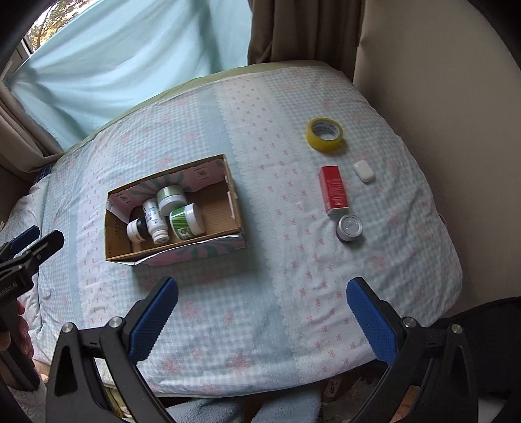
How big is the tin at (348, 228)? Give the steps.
Actual size: about 5.4 cm
Opposite edges: (347, 214), (350, 241)
Size in pixels = sqrt((350 - 347)^2 + (241 - 214)^2) = 27 px
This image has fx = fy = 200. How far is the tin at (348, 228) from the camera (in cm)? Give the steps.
Distance = focal length * actual size / size in pixels = 200 * 5.4 / 27 = 40.0 cm
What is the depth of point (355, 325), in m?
0.338
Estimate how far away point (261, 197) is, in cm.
45.1
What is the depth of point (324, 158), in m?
0.467
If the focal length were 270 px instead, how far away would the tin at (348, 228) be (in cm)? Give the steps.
Distance = focal length * actual size / size in pixels = 270 * 5.4 / 27 = 54.0 cm
